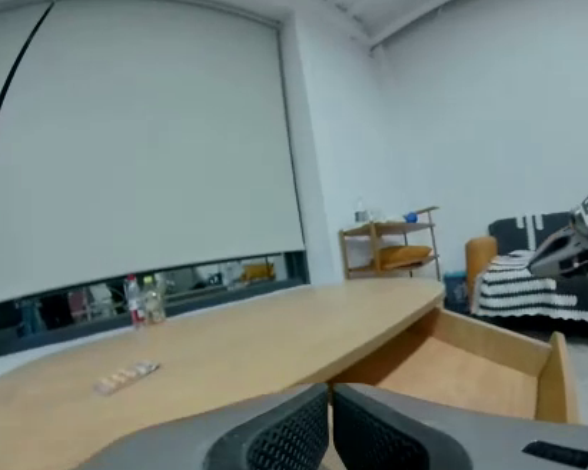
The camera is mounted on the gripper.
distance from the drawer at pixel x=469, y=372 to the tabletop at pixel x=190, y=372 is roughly 0.42 meters
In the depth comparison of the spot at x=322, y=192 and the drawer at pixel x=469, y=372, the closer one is the drawer at pixel x=469, y=372.
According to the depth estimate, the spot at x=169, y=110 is 1.07 meters from the camera.
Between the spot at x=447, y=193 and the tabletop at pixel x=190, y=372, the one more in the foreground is the tabletop at pixel x=190, y=372.
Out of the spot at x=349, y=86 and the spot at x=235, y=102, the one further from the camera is the spot at x=349, y=86.
